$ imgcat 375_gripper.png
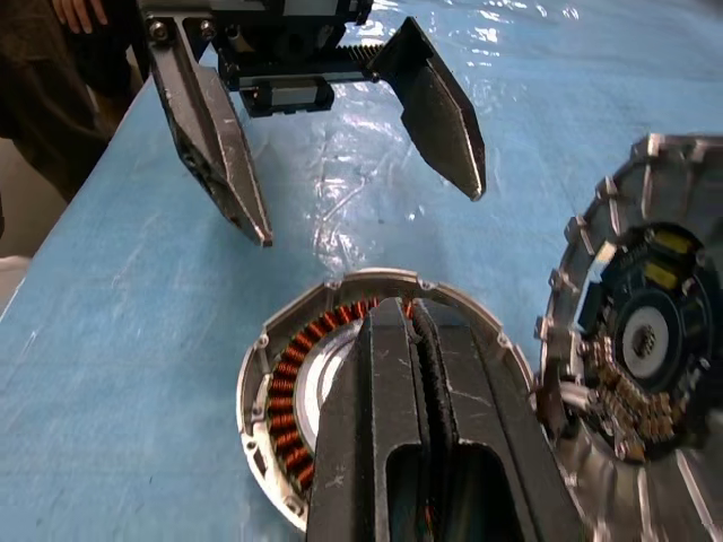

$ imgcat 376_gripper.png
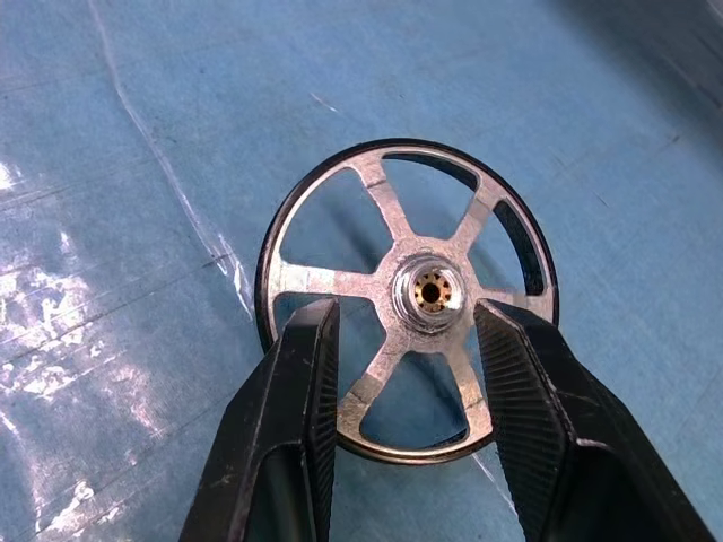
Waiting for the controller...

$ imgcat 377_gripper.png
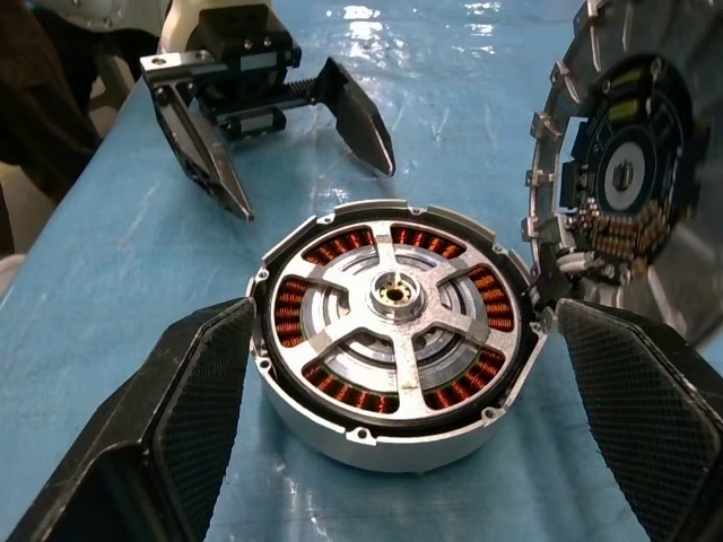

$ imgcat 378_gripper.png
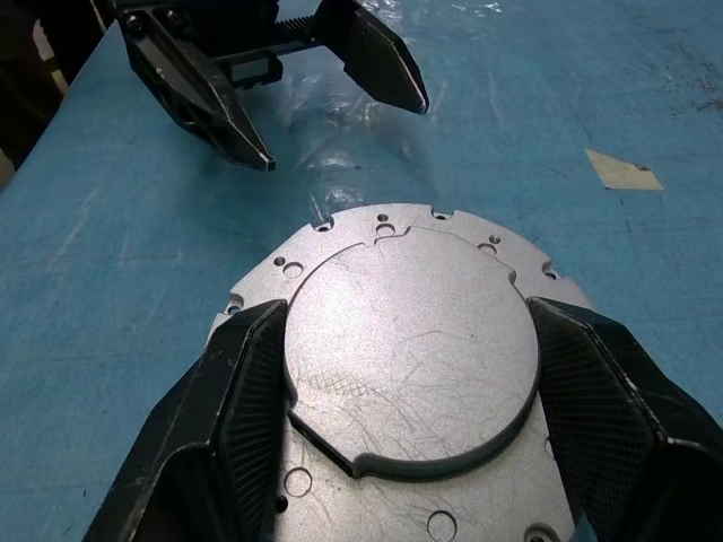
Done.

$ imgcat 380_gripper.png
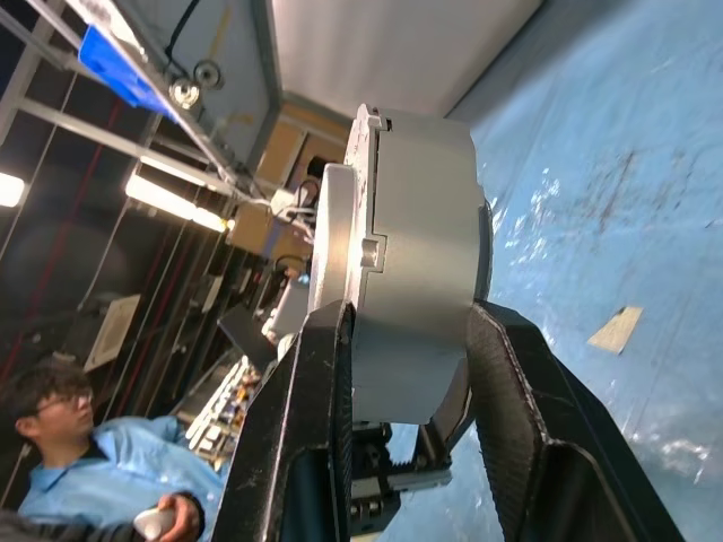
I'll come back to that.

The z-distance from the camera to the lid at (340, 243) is 4 in.
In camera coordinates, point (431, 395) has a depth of 4 in.
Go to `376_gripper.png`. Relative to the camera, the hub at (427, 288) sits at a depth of 4 in.
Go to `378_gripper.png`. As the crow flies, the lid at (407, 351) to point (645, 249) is 6 in.
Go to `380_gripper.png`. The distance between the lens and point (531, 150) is 18 in.
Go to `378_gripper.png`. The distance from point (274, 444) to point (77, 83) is 11 in.
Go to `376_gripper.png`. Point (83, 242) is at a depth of 5 in.
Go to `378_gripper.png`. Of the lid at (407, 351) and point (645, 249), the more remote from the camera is point (645, 249).
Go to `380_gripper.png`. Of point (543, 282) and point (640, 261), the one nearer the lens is point (640, 261).
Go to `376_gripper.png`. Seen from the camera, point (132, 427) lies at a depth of 4 in.
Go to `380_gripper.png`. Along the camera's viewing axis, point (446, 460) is 8 in out.
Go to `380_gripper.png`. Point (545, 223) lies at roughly 14 in from the camera.
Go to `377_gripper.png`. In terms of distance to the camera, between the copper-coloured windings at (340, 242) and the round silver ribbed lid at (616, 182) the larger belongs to the copper-coloured windings.
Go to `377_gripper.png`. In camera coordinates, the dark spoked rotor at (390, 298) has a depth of 6 in.
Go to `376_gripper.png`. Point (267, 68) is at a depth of 7 in.
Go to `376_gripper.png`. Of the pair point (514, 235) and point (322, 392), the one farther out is point (514, 235).
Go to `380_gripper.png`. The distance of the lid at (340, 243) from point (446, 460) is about 5 in.
